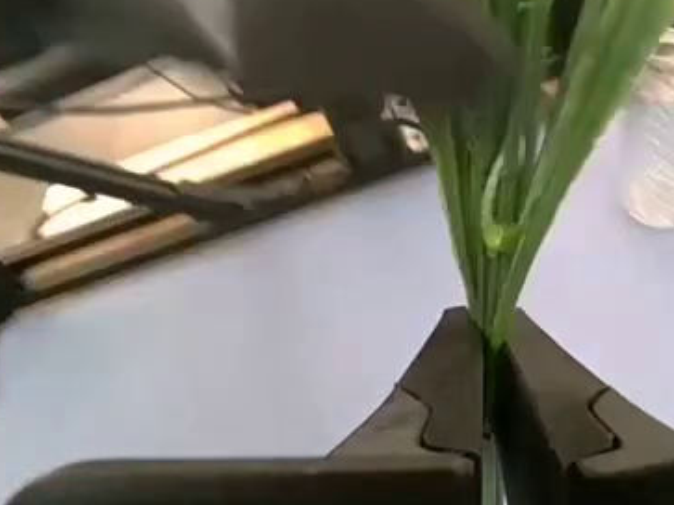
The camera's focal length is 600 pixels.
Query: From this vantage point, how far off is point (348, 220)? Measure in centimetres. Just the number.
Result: 52.9
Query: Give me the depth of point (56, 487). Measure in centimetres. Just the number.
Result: 3.7
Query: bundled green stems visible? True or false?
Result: True
